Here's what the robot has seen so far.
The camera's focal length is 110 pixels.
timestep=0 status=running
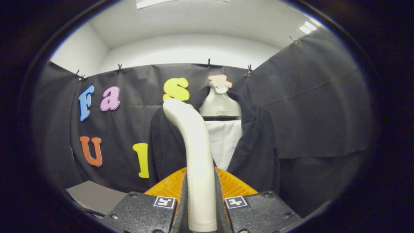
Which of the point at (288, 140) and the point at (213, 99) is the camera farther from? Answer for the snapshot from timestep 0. The point at (288, 140)
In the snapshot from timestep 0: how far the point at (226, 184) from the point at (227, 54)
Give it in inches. Approx. 47.8 inches
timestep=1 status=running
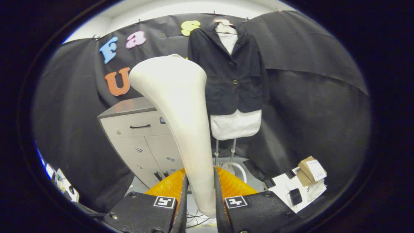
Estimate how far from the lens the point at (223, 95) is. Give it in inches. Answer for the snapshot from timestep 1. Approx. 17.4 inches
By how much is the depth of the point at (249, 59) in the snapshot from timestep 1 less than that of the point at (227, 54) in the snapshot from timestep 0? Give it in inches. 23.1 inches
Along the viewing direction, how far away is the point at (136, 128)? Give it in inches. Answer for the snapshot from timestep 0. Approx. 25.9 inches
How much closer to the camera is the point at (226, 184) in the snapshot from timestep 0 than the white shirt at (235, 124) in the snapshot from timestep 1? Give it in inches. 16.2 inches
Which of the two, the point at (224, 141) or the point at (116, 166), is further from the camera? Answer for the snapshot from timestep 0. The point at (116, 166)
